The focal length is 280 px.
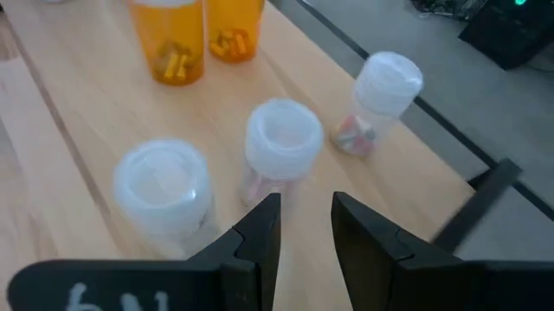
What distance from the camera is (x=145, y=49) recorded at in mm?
180

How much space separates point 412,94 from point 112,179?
16.9 cm

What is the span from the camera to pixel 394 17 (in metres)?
1.679

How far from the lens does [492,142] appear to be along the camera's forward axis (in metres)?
1.251

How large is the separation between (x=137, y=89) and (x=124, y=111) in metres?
0.020

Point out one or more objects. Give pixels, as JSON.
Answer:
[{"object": "clear bottles", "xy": [281, 142]}]

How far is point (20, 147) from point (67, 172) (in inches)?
1.25

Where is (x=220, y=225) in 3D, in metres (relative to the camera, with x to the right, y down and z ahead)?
(-0.031, 0.036, 0.152)

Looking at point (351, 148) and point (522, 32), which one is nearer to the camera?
point (351, 148)

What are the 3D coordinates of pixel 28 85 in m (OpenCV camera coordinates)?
(-0.158, -0.046, 0.177)

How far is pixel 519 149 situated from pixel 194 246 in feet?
5.196

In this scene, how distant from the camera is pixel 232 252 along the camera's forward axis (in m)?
0.062

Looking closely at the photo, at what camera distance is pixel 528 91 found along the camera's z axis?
1.508 meters

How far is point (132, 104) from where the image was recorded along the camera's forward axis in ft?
0.598

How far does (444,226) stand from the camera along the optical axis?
174 mm

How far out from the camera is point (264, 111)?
12.0 centimetres

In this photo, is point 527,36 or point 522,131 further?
point 527,36

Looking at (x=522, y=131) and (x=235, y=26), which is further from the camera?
(x=522, y=131)
